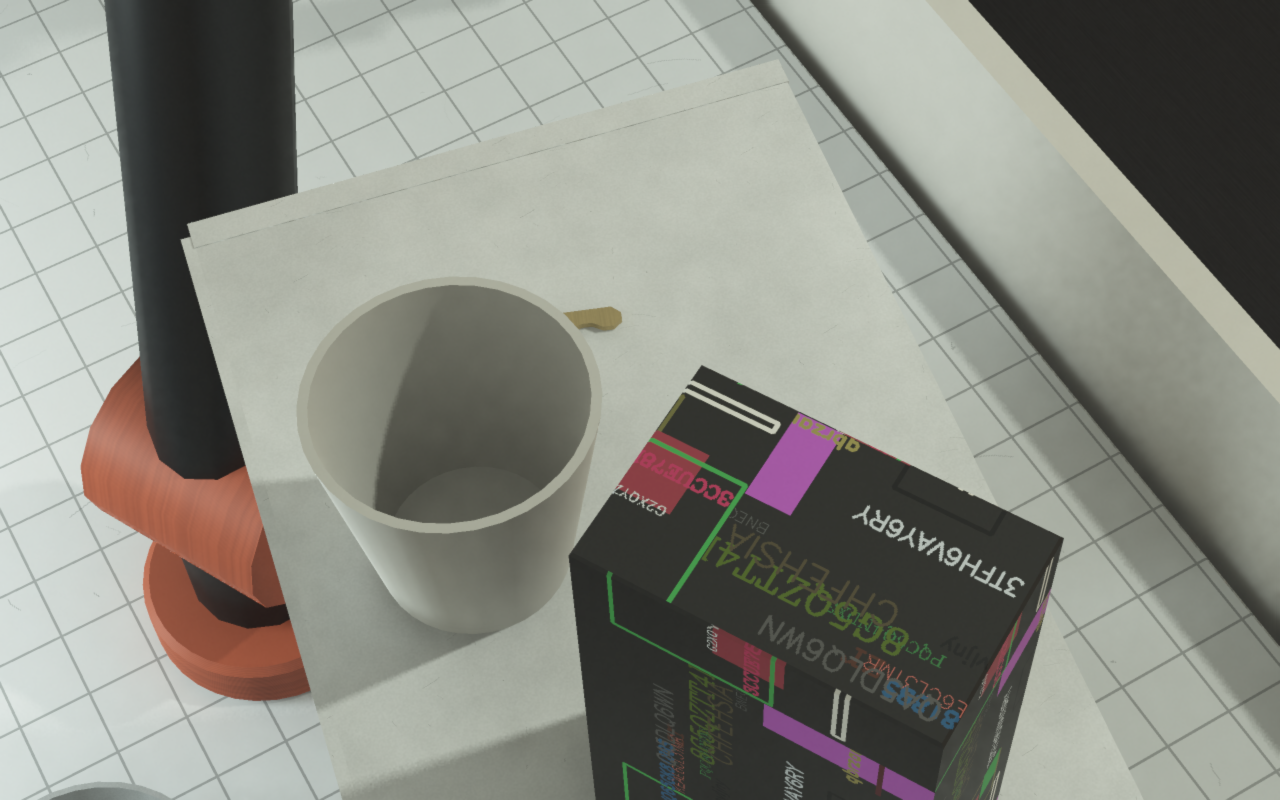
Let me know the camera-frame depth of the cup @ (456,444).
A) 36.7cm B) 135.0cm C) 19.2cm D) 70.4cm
D) 70.4cm
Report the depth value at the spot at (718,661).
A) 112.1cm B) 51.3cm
B) 51.3cm
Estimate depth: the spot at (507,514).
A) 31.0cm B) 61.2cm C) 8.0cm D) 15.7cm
B) 61.2cm
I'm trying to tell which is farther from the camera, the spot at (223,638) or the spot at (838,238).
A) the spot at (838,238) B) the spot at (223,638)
B) the spot at (223,638)
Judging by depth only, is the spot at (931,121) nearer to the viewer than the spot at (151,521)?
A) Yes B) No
B) No
